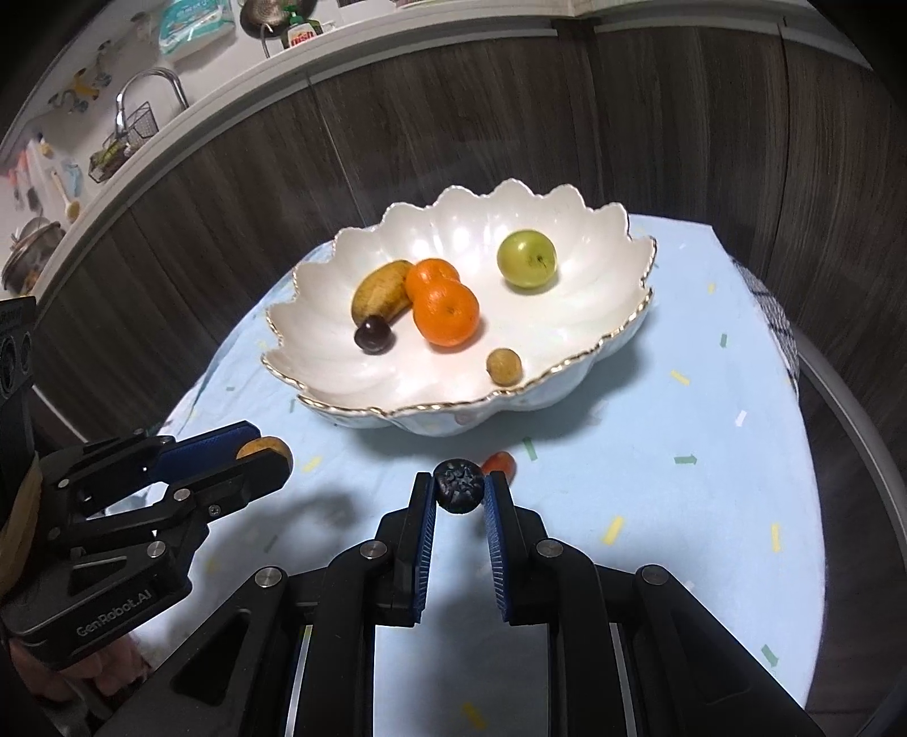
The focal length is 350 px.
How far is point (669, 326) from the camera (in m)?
0.224
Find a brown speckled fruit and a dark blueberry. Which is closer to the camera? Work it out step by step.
Brown speckled fruit: pixel (505, 367), depth ≈ 20.8 cm
Dark blueberry: pixel (458, 479), depth ≈ 12.3 cm
Comparison: 12.3 < 20.8
Answer: dark blueberry
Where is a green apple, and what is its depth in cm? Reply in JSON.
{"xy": [527, 257], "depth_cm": 25.0}
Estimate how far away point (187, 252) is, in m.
0.457
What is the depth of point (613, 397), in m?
0.200
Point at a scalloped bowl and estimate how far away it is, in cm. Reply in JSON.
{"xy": [423, 390], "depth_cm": 23.4}
